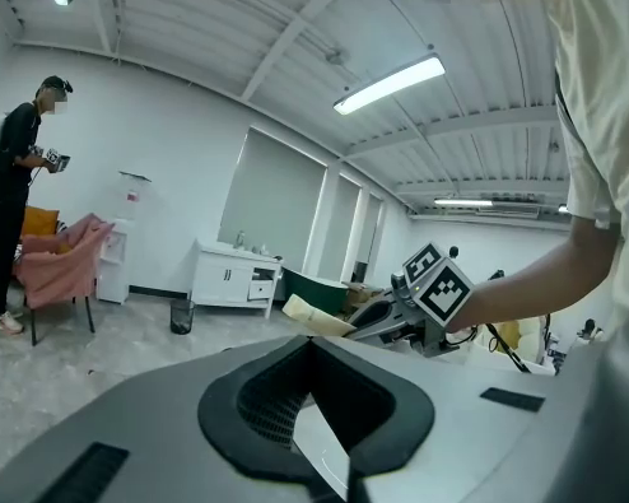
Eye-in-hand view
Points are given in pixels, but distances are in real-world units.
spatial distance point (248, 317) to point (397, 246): 13.9 feet.
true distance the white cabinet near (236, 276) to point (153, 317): 3.3 feet.
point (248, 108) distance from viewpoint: 7.7 feet.
